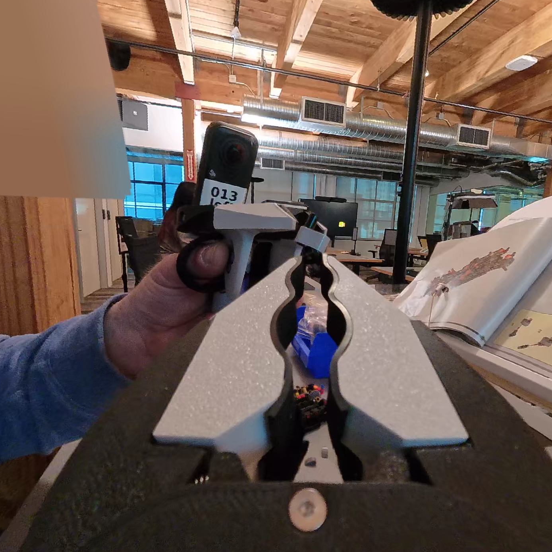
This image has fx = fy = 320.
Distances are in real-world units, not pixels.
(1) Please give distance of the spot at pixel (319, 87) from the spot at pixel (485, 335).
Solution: 551 centimeters
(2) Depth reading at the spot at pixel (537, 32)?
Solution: 317 centimeters
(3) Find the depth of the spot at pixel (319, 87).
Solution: 497 centimeters
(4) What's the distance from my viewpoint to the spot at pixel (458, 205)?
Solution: 222 centimeters
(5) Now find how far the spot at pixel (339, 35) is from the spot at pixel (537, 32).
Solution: 215 centimeters
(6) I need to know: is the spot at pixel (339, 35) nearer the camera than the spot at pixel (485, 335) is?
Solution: no
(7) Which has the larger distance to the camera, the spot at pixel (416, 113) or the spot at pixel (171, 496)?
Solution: the spot at pixel (416, 113)
